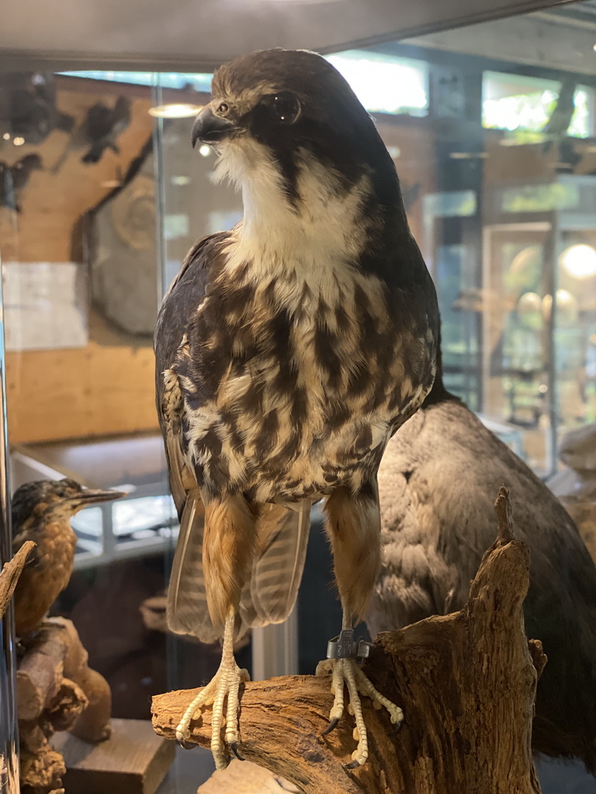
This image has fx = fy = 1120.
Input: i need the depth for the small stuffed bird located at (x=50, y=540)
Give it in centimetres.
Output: Approx. 59.0 centimetres.
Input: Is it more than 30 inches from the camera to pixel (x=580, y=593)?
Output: No.
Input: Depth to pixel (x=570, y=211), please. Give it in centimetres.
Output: Approx. 63.0 centimetres.
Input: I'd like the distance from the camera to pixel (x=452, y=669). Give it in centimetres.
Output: Approx. 46.4 centimetres.
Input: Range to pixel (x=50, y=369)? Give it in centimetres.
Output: Approx. 63.4 centimetres.
